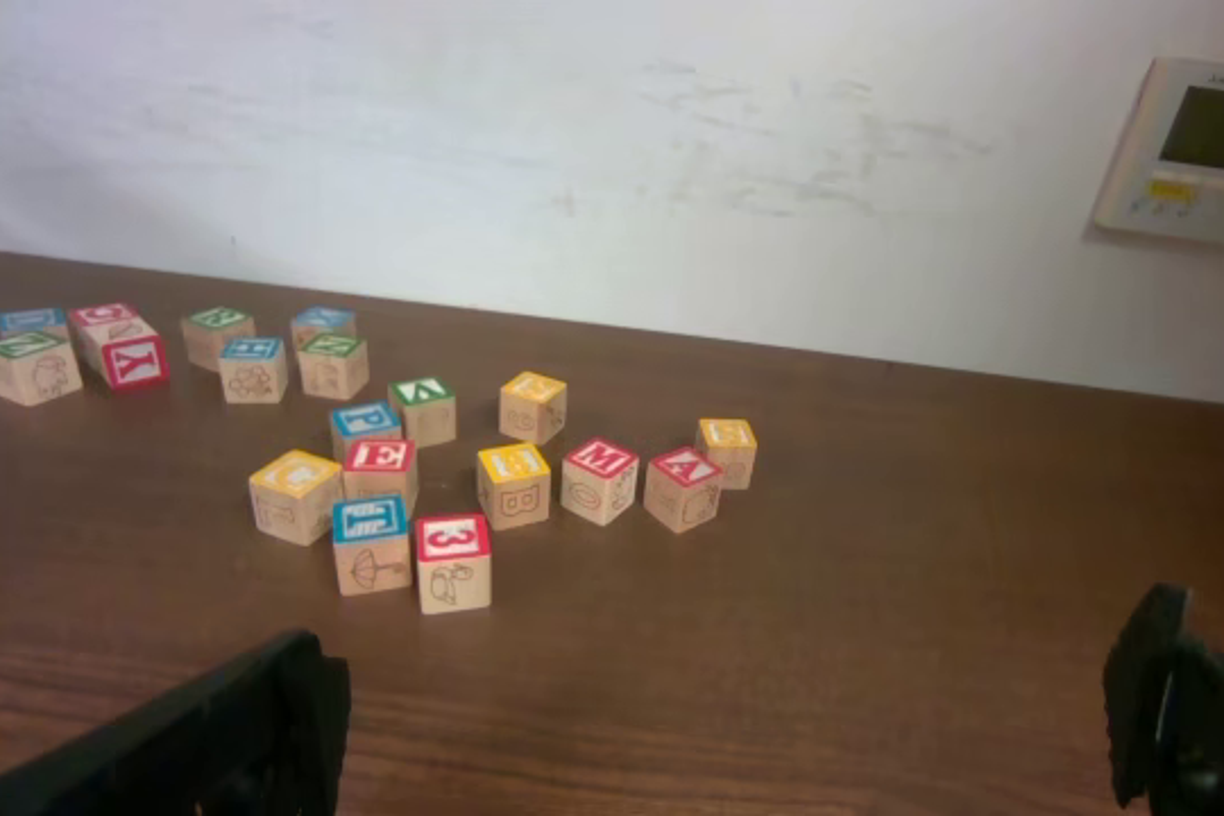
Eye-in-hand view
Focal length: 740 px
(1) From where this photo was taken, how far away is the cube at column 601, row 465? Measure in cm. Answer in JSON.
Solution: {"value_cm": 39.2}
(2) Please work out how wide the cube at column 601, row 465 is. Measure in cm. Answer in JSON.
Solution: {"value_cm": 4.2}
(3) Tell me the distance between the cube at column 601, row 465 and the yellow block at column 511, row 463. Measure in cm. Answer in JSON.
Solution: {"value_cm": 4.7}
